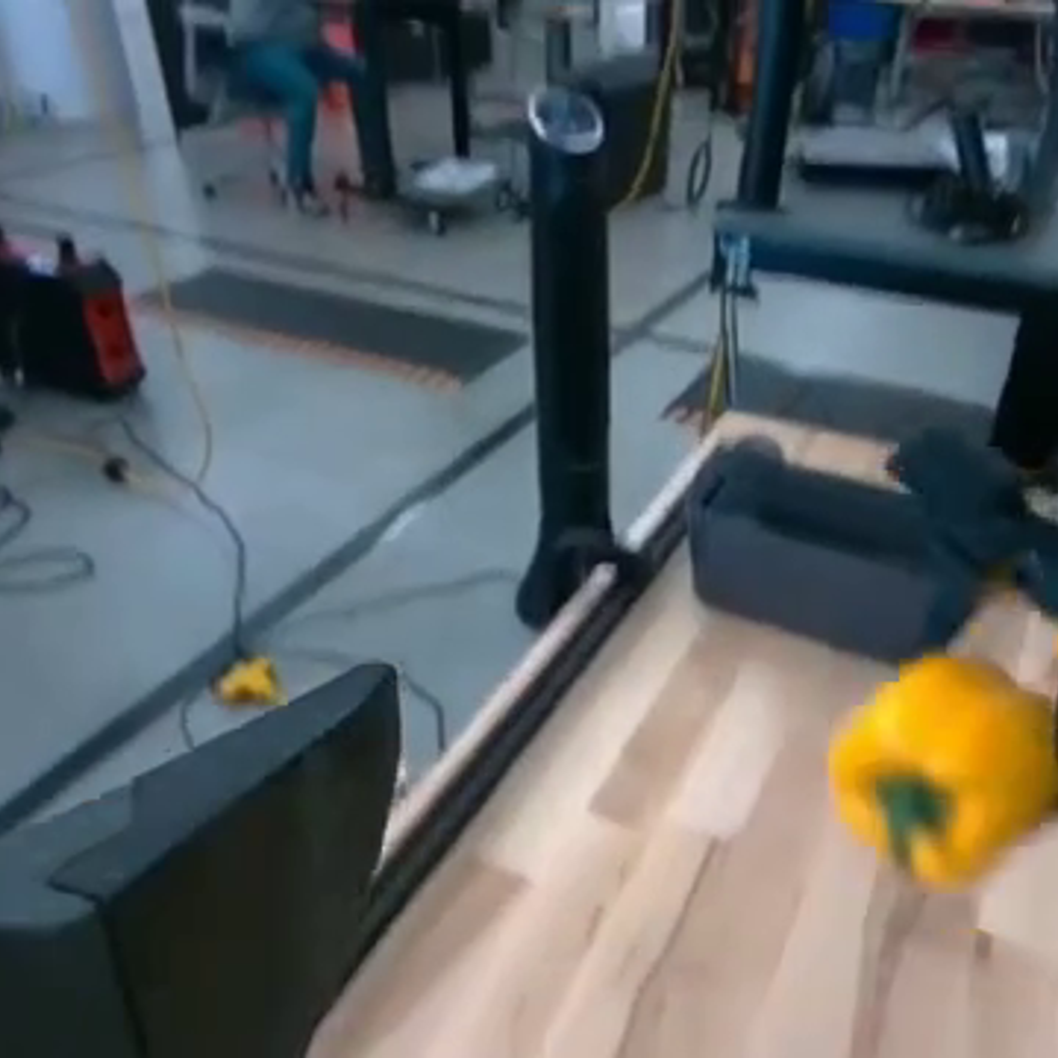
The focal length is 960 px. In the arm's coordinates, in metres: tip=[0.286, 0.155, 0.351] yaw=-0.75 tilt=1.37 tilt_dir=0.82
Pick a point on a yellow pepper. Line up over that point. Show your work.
Yellow pepper: pixel (944, 753)
Going straight down, the gripper lands: below the picture
Gap right in the picture ≈ 0.097 m
Gap up in the picture ≈ 0.163 m
Picture right, in the arm's axes = (cos(yaw), sin(yaw)) = (cos(-0.75), sin(-0.75)) = (0.732, -0.682)
Picture up, in the arm's axes = (-sin(yaw), cos(yaw)) = (0.682, 0.732)
Move = gap right · picture right + gap up · picture up = 0.097 · (0.732, -0.682) + 0.163 · (0.682, 0.732) = (0.182, 0.053) m
Goal = tip + move = (0.286, 0.155) + (0.182, 0.053) = (0.468, 0.208) m
Distance to move = √(0.182² + 0.053²) = 0.190 m
Already lined up (within 0.02 m)? 0.190 ≥ 0.02, so no
